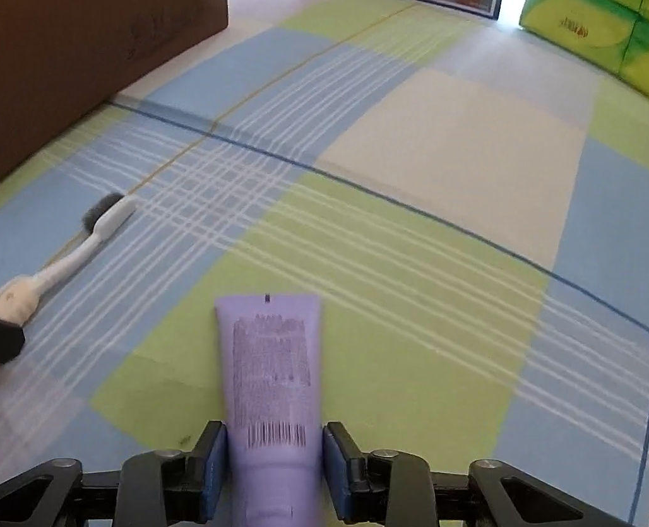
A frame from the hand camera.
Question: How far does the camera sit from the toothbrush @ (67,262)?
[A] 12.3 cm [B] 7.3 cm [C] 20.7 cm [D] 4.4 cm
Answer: C

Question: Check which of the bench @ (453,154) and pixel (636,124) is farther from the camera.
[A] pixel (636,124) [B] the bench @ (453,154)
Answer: A

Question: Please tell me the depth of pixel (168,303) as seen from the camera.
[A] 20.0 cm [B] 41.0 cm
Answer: A

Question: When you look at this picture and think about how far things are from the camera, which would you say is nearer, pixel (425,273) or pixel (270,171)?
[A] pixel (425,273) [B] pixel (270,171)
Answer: A

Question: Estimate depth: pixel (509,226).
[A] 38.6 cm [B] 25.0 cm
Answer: B

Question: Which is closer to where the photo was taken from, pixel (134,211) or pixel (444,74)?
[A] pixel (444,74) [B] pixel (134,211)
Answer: B

